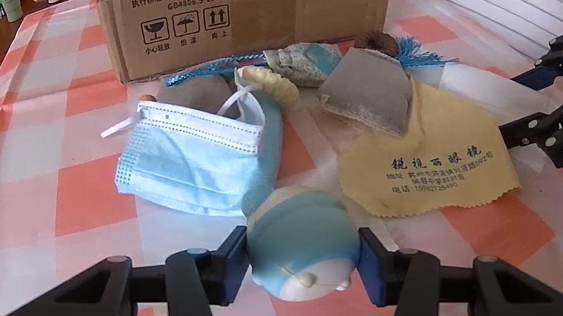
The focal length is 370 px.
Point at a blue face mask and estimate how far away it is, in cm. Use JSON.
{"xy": [191, 157], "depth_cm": 18.7}
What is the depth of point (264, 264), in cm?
11.9
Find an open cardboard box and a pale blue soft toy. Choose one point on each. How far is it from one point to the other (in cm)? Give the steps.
Open cardboard box: pixel (258, 14), depth ≈ 27.4 cm
Pale blue soft toy: pixel (298, 236), depth ≈ 11.9 cm
Offset across the image ≈ 13.8 cm
Depth offset = 27.4 − 11.9 = 15.5 cm
Total distance = √(offset across the image² + depth offset²) = √(13.8² + 15.5²) = 20.8 cm
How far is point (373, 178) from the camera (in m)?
0.212
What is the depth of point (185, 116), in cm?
18.7
